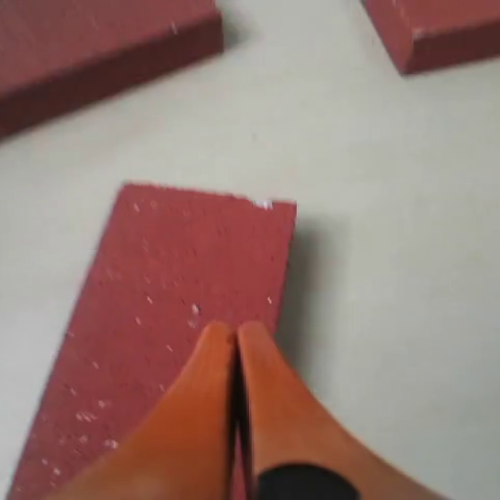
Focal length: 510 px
**Question:** lateral delta fingertips to the red brick near (x=10, y=65)
Give it in centimeters.
**Answer:** left: 16.9

**Question:** If the end effector travels 57 centimetres straight along where it's pointed, does it stop short of the red brick near (x=10, y=65)? (yes/no)
**Answer:** no

**Question:** Please tell me how far I should go up or down in the gripper frame to center on the red brick near (x=10, y=65). Give it in centimeters.
**Answer:** up: 4.9

